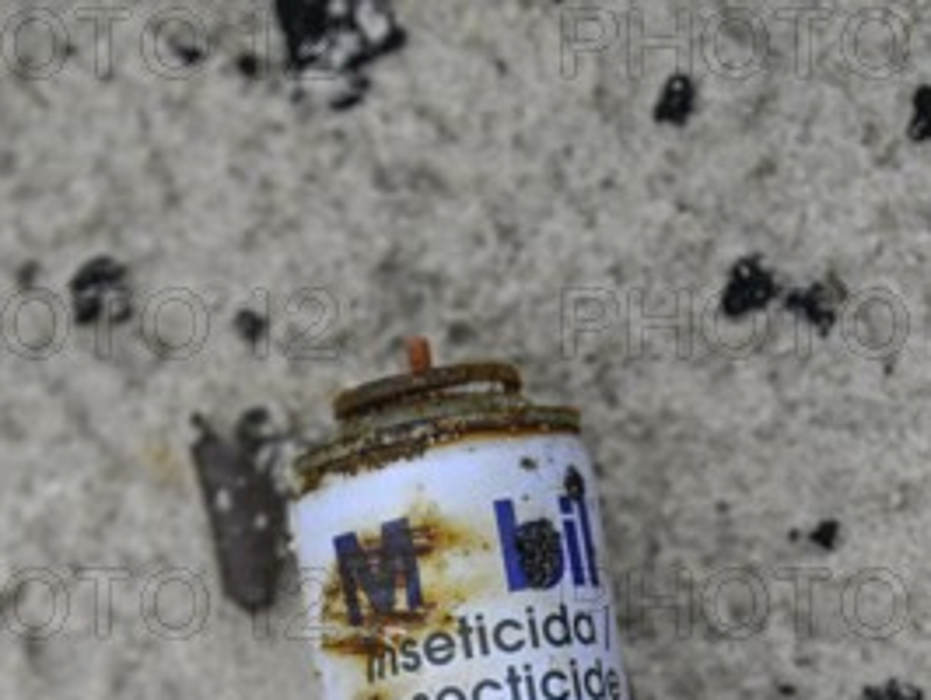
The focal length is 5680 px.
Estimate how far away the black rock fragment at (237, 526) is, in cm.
100.2
